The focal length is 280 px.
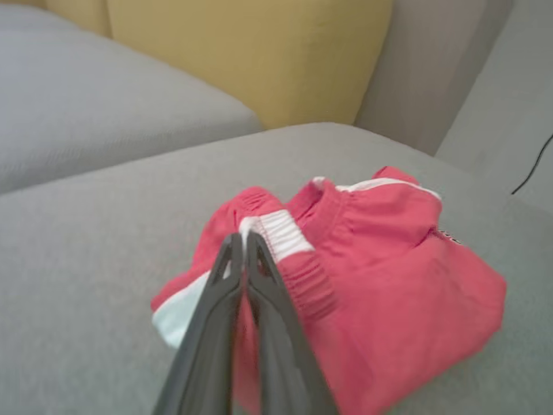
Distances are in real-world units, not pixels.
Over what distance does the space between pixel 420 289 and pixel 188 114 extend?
1.634 feet

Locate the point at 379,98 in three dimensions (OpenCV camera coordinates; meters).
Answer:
(0.288, -0.305, 0.838)

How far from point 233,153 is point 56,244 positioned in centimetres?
22.9

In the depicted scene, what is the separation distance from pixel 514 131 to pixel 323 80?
627mm

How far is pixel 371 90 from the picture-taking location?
2.771 feet

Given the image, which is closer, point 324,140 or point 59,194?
point 59,194

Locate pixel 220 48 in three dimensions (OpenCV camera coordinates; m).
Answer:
(-0.149, -0.423, 0.746)

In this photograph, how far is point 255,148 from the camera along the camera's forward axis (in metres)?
0.391

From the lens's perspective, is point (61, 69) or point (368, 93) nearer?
point (61, 69)

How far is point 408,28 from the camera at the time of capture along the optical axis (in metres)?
0.743

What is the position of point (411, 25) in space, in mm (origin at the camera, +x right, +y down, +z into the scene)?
(329, -449, 737)

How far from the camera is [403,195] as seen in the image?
0.224 m

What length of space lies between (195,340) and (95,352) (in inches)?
4.48

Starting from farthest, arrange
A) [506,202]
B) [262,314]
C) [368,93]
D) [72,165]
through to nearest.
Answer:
[368,93] > [506,202] > [72,165] > [262,314]

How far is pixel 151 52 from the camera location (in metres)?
0.991

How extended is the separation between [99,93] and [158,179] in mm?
353

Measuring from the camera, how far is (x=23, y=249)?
173mm

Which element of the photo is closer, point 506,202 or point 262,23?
point 506,202

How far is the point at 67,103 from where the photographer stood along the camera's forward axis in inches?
17.43

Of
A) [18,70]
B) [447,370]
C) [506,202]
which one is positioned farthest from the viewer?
[18,70]

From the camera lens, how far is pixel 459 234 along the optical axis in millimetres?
315

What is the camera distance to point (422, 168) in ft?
1.492

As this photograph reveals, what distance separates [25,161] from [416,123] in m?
0.859
